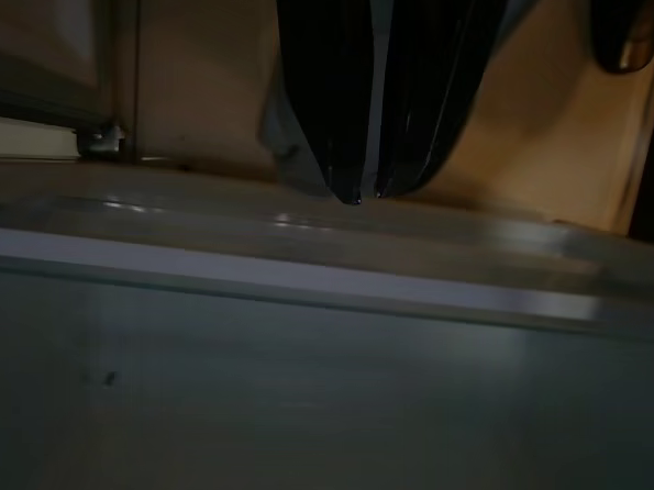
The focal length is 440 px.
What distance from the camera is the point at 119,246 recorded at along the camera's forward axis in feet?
0.58

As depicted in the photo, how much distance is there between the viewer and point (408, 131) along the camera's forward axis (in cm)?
7.7

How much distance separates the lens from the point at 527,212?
1.770 feet

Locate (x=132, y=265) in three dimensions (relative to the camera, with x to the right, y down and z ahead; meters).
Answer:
(-0.080, 0.008, 0.177)

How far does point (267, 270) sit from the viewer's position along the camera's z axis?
18.4 cm

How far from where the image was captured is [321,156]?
83mm

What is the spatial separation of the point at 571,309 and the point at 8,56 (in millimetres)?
328

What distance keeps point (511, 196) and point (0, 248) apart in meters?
0.51

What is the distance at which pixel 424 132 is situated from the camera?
77mm

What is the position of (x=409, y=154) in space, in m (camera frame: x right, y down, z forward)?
(0.015, -0.017, 0.081)

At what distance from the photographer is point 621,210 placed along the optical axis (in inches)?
22.01

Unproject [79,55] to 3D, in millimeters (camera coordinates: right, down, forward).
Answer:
(-192, -147, 337)

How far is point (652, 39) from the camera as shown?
53.6cm

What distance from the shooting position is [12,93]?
247mm
